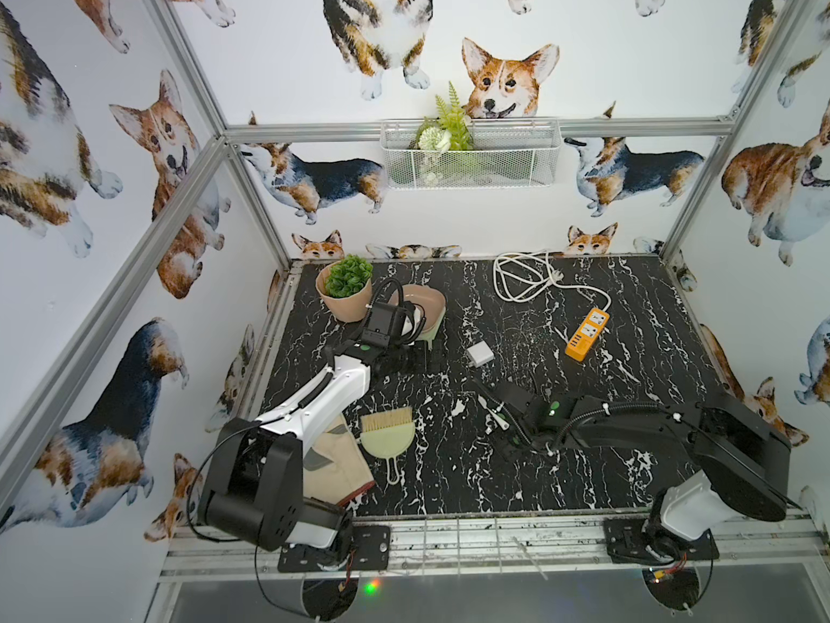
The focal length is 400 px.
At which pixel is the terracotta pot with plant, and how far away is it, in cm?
(345, 286), 102.1 cm
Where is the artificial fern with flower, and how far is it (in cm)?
(445, 136), 83.2 cm
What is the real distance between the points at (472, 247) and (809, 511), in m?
0.98
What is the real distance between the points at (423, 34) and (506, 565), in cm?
103.9
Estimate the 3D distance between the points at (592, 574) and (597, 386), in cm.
38.4
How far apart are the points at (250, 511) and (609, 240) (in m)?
1.14
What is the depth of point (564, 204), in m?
1.14
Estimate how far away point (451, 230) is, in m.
1.22
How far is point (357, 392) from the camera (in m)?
0.60
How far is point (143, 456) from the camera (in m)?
0.69
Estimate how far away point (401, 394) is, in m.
0.96
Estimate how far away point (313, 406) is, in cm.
50.9
